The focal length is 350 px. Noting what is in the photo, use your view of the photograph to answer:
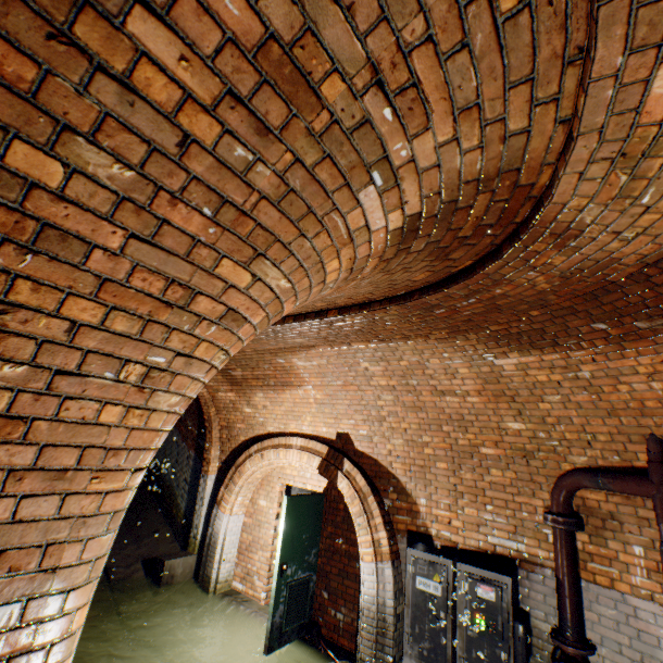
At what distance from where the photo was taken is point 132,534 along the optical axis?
25.4 feet

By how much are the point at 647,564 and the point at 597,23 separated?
4561 millimetres

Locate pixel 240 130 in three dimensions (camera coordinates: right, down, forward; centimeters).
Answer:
(-30, -65, 114)

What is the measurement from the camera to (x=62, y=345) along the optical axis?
3.92 feet

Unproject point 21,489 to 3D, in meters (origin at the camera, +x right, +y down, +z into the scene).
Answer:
(-1.10, 0.56, 1.21)

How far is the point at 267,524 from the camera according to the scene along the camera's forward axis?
6.82m

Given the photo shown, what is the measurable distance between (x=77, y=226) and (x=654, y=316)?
3.64 meters

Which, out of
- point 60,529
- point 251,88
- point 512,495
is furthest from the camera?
point 512,495

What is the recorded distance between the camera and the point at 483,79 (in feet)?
4.11

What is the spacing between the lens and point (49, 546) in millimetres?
1290

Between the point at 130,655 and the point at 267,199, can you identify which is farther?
the point at 130,655

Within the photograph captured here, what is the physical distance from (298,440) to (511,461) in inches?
141

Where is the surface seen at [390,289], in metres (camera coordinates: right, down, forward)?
(0.52, -0.37, 3.07)

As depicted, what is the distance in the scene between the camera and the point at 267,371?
6.30m

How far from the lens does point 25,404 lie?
1.18 meters

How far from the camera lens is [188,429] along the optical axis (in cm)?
895

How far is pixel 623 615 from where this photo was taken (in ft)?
11.3

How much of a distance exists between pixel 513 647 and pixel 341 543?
2.78 meters

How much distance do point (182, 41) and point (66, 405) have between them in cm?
124

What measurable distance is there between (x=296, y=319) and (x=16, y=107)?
10.4ft

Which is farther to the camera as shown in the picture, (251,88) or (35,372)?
(35,372)

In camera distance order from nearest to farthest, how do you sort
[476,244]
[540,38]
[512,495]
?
1. [540,38]
2. [476,244]
3. [512,495]

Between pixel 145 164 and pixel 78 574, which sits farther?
pixel 78 574
